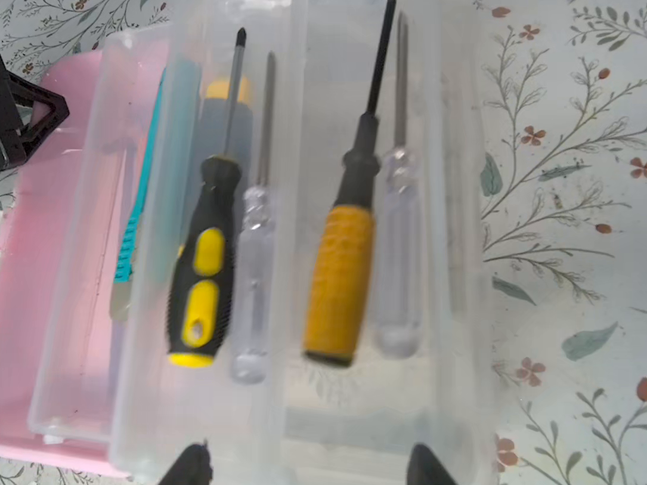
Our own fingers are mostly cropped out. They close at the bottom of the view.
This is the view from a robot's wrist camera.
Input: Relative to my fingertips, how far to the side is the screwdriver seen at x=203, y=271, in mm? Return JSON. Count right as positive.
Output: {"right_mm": -48}
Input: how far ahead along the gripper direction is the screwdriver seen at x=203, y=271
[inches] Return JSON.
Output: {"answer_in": 4.1}
